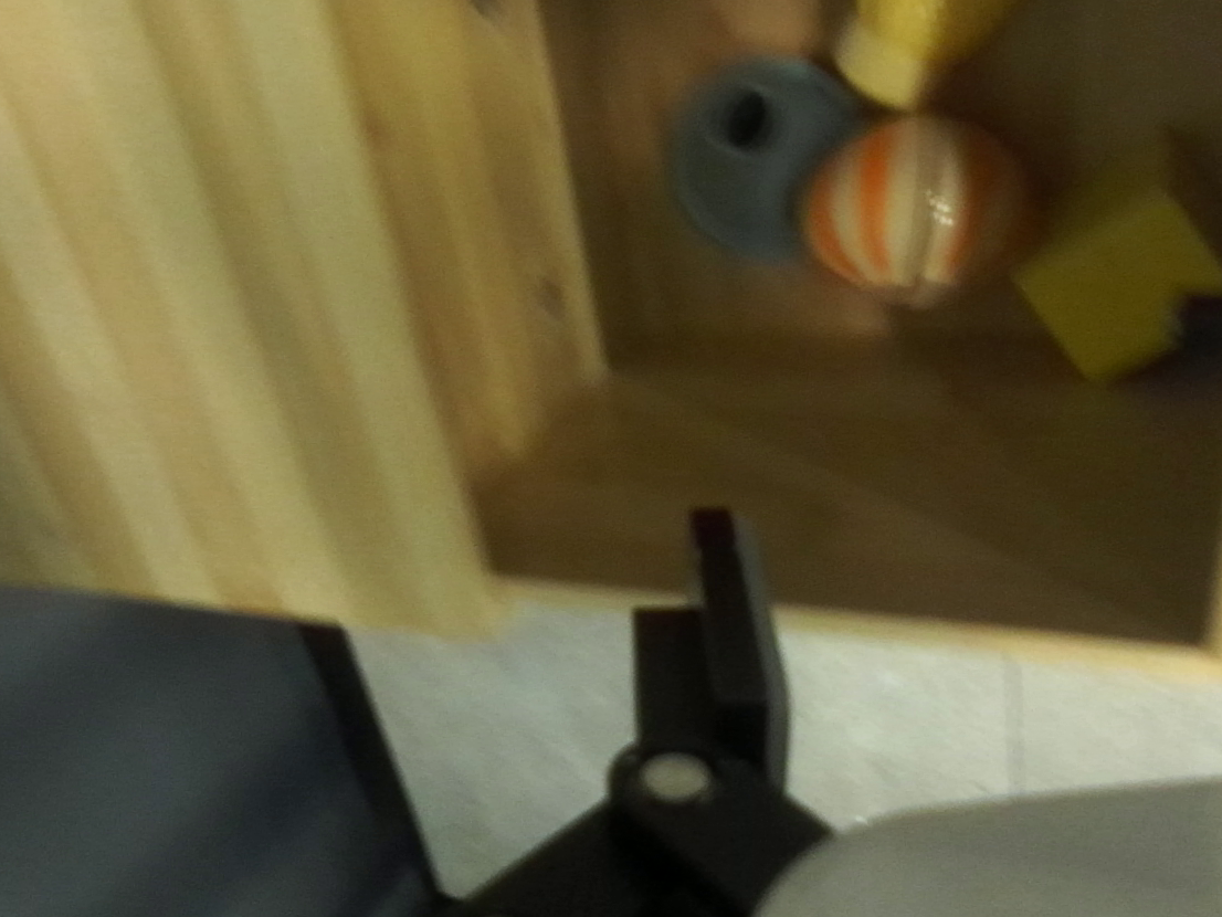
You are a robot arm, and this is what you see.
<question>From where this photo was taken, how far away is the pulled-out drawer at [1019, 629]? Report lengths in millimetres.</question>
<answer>226 millimetres.</answer>
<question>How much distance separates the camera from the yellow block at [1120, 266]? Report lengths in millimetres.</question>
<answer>289 millimetres.</answer>
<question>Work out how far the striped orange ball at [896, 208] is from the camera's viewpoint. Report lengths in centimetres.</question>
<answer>30.6 centimetres.</answer>
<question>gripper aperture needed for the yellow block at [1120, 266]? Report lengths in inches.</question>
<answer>1.7 inches.</answer>
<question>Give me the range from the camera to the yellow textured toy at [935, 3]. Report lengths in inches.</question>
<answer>11.6 inches.</answer>
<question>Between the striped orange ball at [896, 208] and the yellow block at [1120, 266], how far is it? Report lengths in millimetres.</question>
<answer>57 millimetres.</answer>
